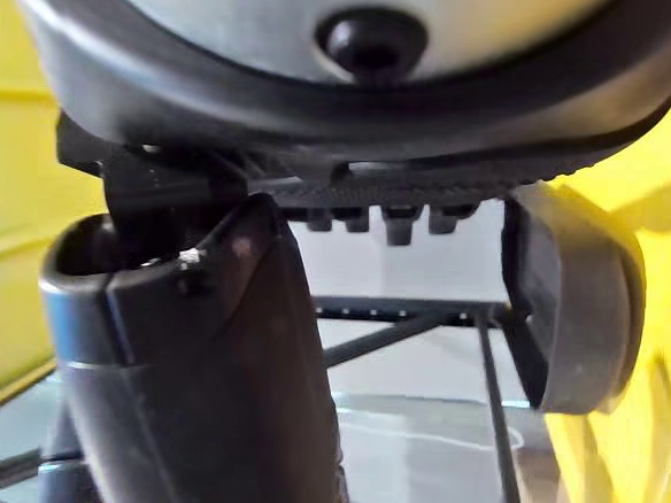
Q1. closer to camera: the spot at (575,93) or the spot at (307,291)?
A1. spot at (575,93)

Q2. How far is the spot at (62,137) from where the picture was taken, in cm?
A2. 6.9

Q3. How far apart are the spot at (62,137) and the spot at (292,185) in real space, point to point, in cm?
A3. 4.6

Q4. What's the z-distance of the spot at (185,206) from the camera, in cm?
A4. 6.5

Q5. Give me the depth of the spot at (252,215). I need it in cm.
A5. 6.8

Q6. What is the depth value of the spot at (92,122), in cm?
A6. 6.2

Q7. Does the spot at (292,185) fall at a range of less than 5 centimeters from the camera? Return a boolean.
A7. false

